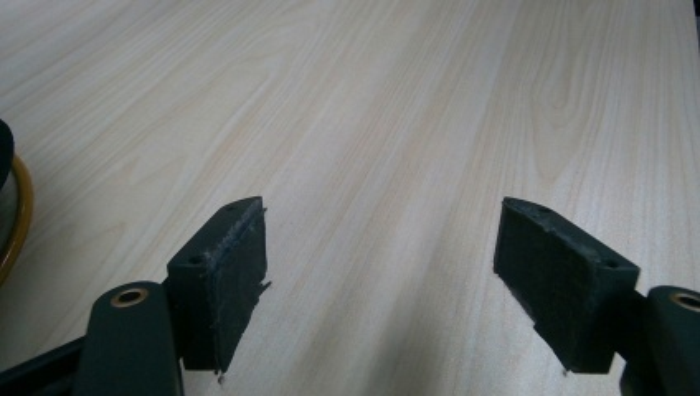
Question: For this image, is the spot at pixel x=411, y=335 less than 74 mm away from the camera?
[A] No [B] Yes
Answer: [A]

Question: Judge whether the spot at pixel x=122, y=236 lies more than 90 mm away from the camera.
[A] No [B] Yes
Answer: [B]

Question: Determine whether the spot at pixel x=331, y=96 is located at a distance greater than 90 mm from the camera.
[A] No [B] Yes
Answer: [B]

Question: how far the spot at pixel x=626, y=126 from the spot at pixel x=213, y=207
[A] 301 mm [B] 209 mm
Answer: [B]

Question: Which one is more in the foreground, the spot at pixel x=213, y=207 or the spot at pixel x=581, y=73?
[A] the spot at pixel x=581, y=73 [B] the spot at pixel x=213, y=207
Answer: [B]

